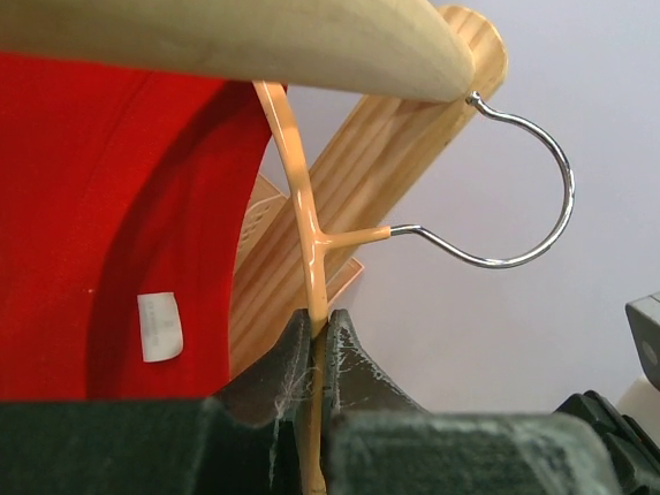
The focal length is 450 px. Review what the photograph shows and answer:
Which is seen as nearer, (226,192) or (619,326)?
(226,192)

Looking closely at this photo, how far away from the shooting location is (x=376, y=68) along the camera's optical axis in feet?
0.282

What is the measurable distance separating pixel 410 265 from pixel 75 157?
502 mm

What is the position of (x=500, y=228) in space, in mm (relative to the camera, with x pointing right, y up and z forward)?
(218, 24, 564)

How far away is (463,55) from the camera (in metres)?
0.159

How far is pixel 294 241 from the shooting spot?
24.6cm

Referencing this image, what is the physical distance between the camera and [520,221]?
55.2 centimetres

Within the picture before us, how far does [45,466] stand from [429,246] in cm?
59.9

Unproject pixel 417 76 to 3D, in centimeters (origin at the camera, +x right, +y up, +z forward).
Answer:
(2.3, 4.4, 11.4)

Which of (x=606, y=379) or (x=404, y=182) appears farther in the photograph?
(x=606, y=379)

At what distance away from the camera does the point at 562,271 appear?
21.51 inches

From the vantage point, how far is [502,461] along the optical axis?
3.0 centimetres

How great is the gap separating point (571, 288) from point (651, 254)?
3.72 inches

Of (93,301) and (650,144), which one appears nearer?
(93,301)

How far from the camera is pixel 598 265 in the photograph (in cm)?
52.7

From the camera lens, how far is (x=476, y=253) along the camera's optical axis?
1.920 feet

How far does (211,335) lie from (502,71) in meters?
0.167

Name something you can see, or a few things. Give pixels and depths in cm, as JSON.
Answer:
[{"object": "shirt", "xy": [78, 215], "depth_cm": 18.0}]
